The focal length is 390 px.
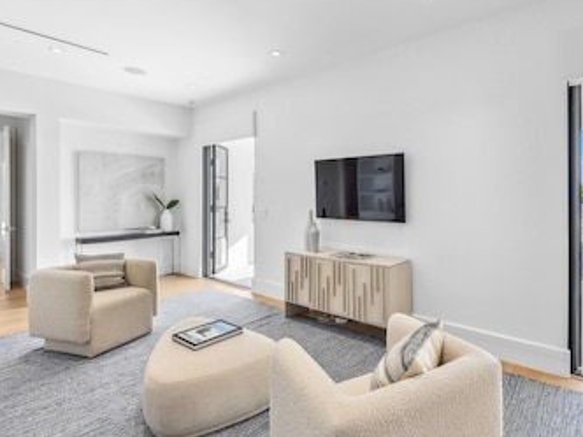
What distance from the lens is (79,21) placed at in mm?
3553

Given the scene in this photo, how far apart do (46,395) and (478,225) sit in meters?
3.26

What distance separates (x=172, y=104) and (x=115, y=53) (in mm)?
2091

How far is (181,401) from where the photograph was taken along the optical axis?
7.34 feet

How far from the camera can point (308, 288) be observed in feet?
13.3

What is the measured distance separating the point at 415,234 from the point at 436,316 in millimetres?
764

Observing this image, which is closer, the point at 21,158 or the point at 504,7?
the point at 504,7

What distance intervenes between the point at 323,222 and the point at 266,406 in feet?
7.56

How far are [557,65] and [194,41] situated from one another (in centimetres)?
315

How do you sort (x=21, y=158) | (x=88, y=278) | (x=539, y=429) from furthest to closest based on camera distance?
(x=21, y=158), (x=88, y=278), (x=539, y=429)

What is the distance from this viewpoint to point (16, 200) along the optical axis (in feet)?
20.4

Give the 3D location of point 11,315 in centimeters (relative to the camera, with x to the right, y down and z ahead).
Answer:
(-286, 99, 489)

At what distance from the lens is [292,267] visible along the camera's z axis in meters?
4.22

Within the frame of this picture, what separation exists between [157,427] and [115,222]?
4.51 m

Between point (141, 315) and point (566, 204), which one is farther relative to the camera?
point (141, 315)

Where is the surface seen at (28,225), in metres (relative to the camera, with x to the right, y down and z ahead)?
(-3.23, 0.04, 5.77)

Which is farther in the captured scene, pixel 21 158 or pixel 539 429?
pixel 21 158

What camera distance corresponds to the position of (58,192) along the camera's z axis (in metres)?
5.68

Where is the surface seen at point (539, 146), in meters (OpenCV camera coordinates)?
(1.87, -0.54, 2.54)

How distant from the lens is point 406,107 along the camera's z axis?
11.3ft

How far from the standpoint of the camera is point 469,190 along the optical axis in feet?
9.86

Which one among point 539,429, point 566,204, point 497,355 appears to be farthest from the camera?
point 497,355

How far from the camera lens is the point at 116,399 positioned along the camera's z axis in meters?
2.81
